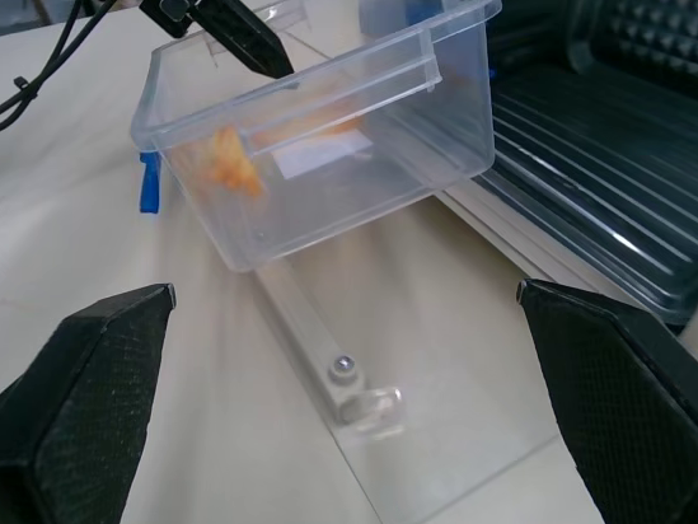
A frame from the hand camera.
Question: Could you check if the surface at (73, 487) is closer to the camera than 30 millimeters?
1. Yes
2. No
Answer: 2

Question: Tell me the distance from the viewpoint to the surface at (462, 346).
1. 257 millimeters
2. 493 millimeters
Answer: 1

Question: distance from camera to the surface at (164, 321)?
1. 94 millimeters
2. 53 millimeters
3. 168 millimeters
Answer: 1

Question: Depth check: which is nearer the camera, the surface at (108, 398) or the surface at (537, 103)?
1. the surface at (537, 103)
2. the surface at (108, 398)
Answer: 2

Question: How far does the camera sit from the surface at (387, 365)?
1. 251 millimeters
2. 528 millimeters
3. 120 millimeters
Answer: 1

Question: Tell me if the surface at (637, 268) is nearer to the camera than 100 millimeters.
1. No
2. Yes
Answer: 1

